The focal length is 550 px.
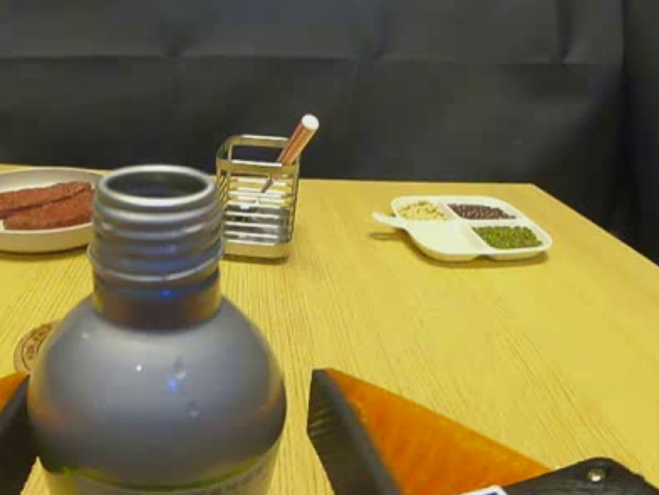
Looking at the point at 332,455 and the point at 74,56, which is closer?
the point at 332,455

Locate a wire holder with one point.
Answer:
(259, 197)

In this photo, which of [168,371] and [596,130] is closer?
[168,371]

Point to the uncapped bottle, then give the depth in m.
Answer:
[158,396], 0.103 m

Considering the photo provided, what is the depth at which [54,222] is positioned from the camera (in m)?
0.453

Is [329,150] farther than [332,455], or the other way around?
[329,150]

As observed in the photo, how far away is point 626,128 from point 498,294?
0.578 m

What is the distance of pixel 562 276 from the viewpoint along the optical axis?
1.591 feet

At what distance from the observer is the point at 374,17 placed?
29.74 inches

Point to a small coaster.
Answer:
[29,351]

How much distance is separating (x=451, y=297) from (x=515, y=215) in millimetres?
204

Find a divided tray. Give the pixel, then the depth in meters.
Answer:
(467, 225), 0.553 meters

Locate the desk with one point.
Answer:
(574, 346)

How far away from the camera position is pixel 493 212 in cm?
60.0

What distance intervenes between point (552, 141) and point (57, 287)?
0.763 m

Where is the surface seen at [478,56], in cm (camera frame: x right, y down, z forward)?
(24.7, -32.3, 78.7)

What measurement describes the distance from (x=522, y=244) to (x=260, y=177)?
0.865ft

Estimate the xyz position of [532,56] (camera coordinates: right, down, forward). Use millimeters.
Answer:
(340, -323, 785)

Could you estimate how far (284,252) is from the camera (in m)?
0.472

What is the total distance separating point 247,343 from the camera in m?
0.120

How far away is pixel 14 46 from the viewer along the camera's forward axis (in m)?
0.666

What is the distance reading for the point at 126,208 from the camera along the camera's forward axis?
95 millimetres
